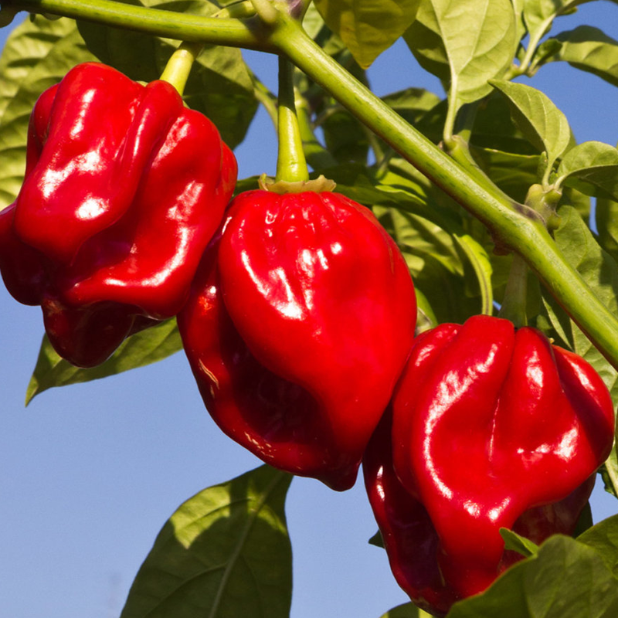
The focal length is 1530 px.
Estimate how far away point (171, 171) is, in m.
0.232
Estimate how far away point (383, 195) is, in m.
0.299
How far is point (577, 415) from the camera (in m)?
0.233
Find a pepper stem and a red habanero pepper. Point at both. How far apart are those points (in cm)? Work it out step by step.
Pepper stem: at (289, 130), depth ≈ 24.4 cm
Red habanero pepper: at (299, 330), depth ≈ 22.3 cm
Difference across the image ≈ 3.2 cm
Depth difference = 24.4 - 22.3 = 2.1 cm
Straight-line distance = √(difference across the image² + depth difference²) = √(3.2² + 2.1²) = 3.8 cm
